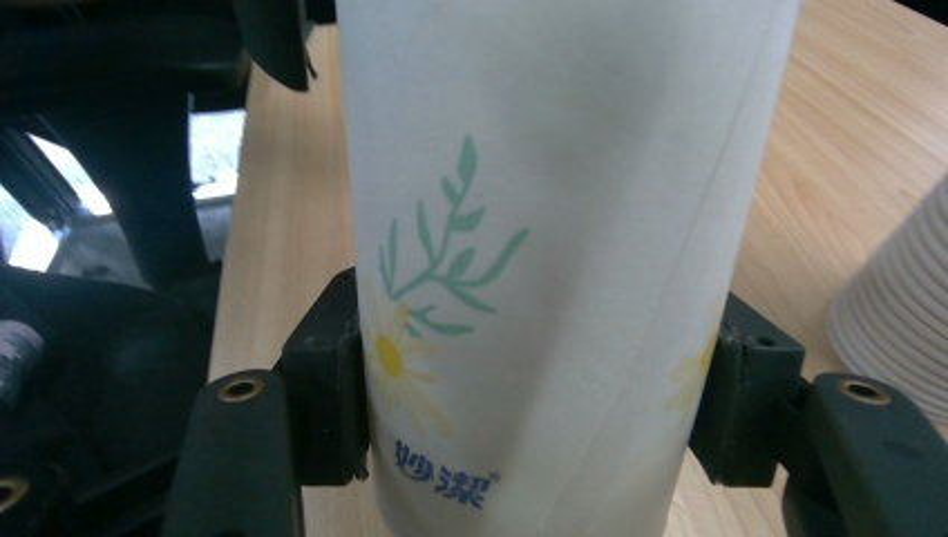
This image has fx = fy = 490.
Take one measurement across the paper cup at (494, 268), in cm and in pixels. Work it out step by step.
True span ≈ 4.8 cm
Edge pixels: (358, 268), (732, 268)
Span in the image = 732 − 358 = 374 px
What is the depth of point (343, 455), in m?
0.073
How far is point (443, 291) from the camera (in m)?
0.057
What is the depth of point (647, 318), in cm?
5.7
